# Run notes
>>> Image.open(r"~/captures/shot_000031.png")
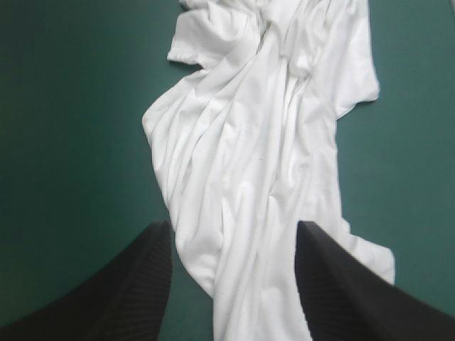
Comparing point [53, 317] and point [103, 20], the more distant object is point [103, 20].
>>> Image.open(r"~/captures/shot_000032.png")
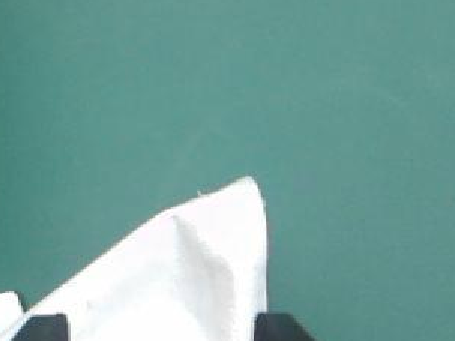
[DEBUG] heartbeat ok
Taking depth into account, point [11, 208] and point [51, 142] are 1 inch apart.
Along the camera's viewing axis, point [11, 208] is 11 inches out.
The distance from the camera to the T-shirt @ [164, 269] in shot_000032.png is 10 inches.
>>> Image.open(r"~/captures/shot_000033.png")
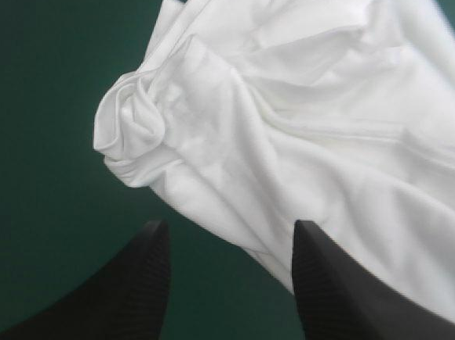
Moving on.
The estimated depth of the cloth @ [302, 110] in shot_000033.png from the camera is 8 inches.
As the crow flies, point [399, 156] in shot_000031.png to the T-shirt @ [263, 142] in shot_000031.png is 6 inches.
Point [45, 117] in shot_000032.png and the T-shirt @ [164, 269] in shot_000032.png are 3 inches apart.
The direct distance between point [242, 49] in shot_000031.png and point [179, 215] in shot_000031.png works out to 8 inches.
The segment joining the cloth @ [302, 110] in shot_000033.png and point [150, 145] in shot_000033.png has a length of 4 inches.
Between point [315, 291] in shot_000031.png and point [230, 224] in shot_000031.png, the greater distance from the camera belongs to point [230, 224] in shot_000031.png.
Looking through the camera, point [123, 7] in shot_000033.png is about 11 inches away.
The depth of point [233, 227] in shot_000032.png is 10 inches.
